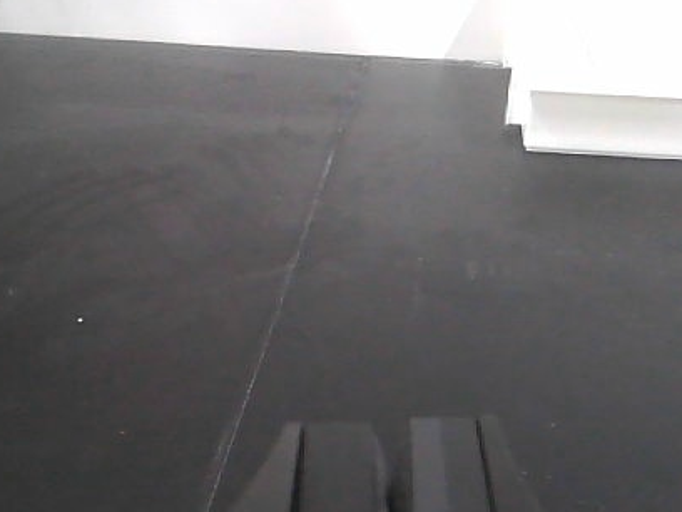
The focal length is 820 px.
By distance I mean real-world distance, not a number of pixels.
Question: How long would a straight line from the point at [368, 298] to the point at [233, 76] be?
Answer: 362 mm

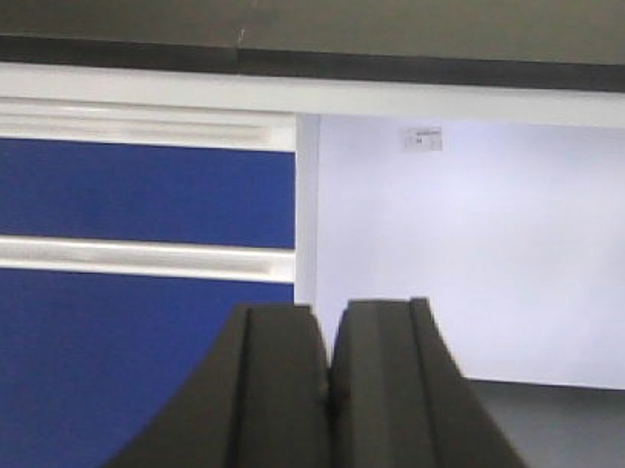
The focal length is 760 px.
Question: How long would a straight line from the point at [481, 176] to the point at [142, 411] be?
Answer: 528 mm

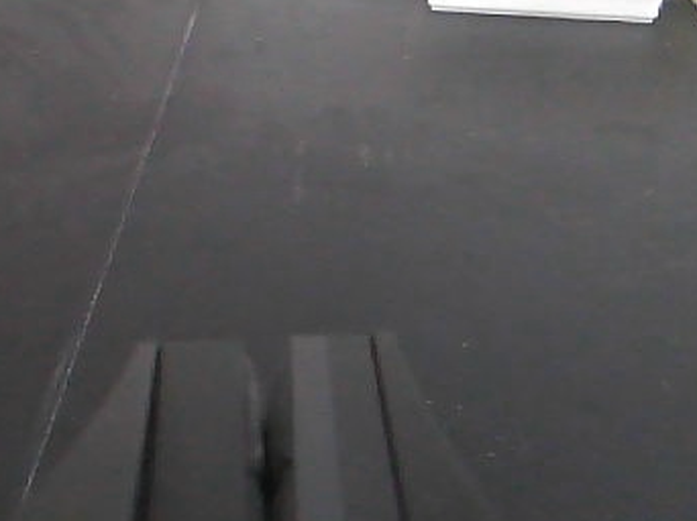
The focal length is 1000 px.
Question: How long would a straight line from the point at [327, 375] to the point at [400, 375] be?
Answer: 8 mm

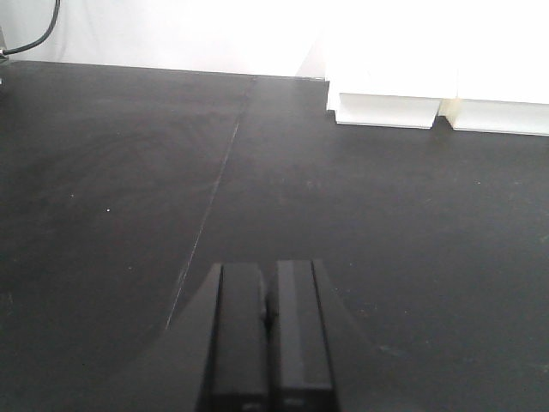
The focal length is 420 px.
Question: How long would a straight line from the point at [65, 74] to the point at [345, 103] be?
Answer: 488 mm

